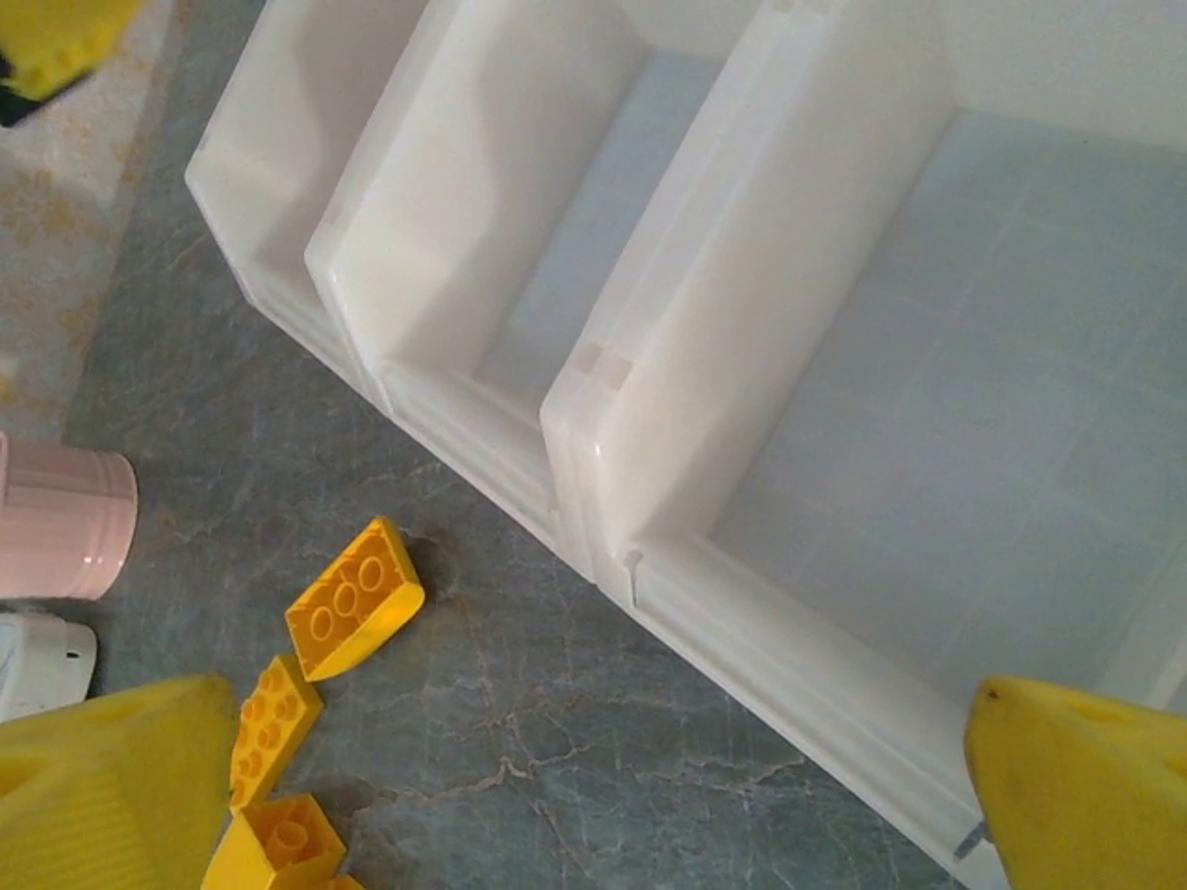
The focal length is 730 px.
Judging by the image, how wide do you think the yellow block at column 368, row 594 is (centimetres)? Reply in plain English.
A gripper closing on the yellow block at column 368, row 594 needs an opening of about 3.6 centimetres.
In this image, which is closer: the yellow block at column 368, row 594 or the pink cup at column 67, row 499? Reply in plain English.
From the camera's viewpoint, the closer of the yellow block at column 368, row 594 and the pink cup at column 67, row 499 is the yellow block.
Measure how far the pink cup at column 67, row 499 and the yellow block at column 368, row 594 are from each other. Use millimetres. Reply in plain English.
The distance of the pink cup at column 67, row 499 from the yellow block at column 368, row 594 is about 241 millimetres.
